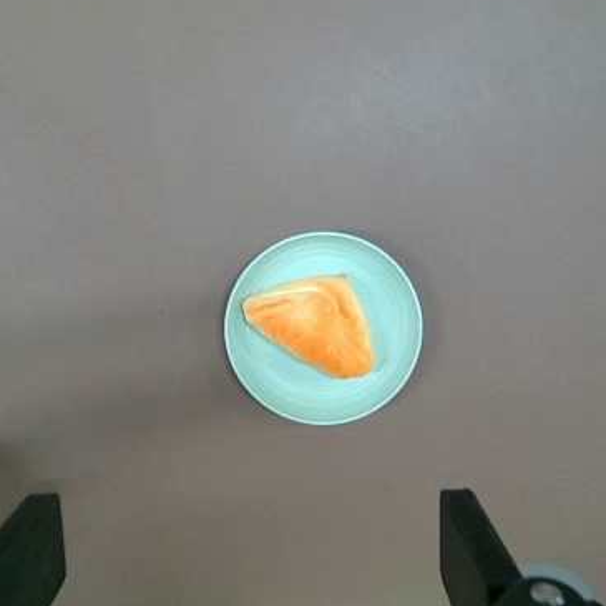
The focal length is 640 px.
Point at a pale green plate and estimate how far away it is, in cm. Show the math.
Position in the image: (288, 386)
Edge pixels: (224, 328), (422, 328)
Apparent size = 422 − 224 = 198 px
Actual size ≈ 20.4 cm
Depth = focal length × actual size / apparent size = 640 × 20.4 / 198 = 65.9 cm
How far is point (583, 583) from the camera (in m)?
0.708
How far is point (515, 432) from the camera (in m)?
0.687
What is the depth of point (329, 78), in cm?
64.3
